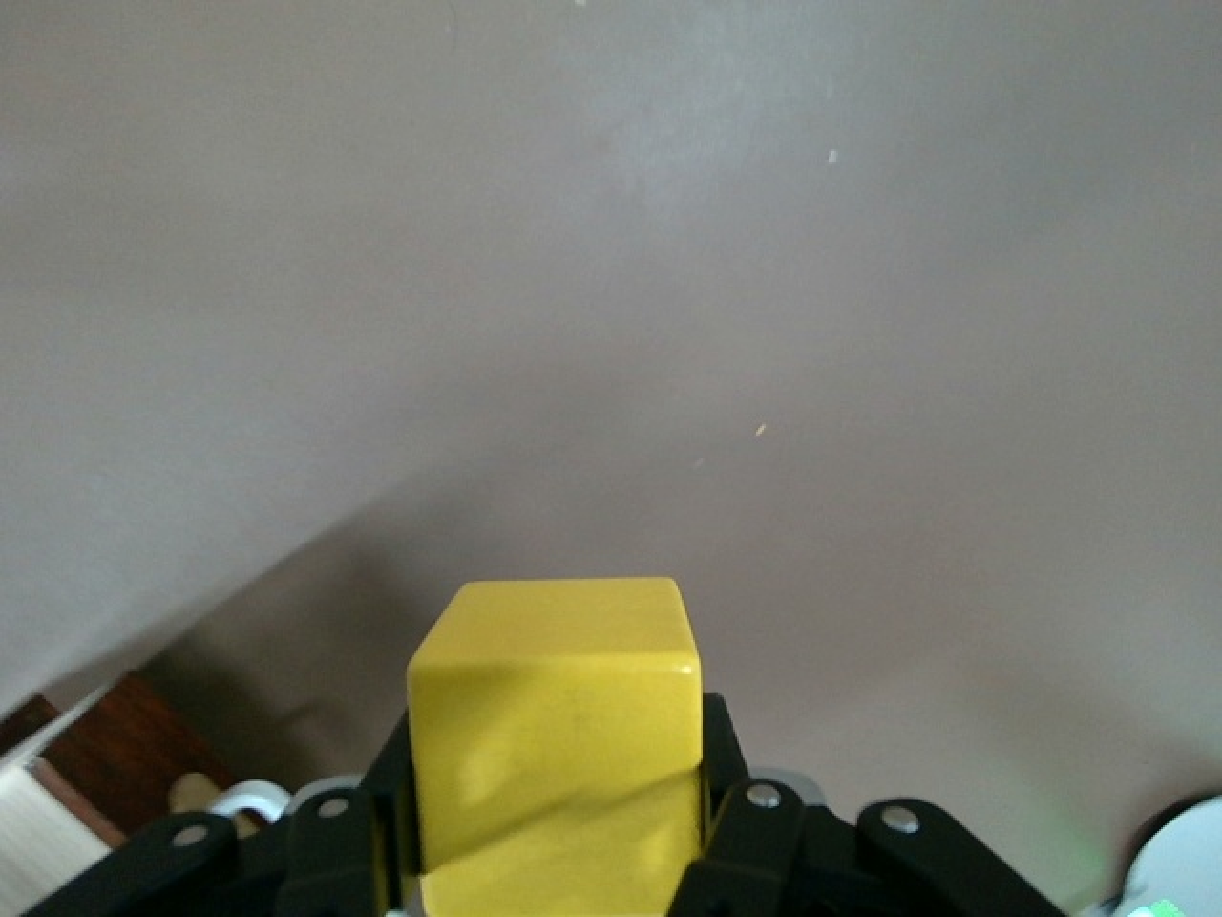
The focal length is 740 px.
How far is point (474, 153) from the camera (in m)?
0.44
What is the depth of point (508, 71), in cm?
42.6
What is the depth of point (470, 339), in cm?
46.3
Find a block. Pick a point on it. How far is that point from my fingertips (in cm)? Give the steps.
Where the fingertips would meet: at (567, 730), depth ≈ 16.4 cm
Block: at (554, 688), depth ≈ 12.7 cm
Forward = object depth - fingertip depth = 12.7 - 16.4 = -3.7 cm
Right of the fingertips ≈ 0.0 cm
Down from the fingertips ≈ -2.1 cm
Straight-line distance = sqrt(forward^2 + right^2 + down^2) = sqrt((-3.7)^2 + 0.0^2 + (-2.1)^2) = 4.3 cm
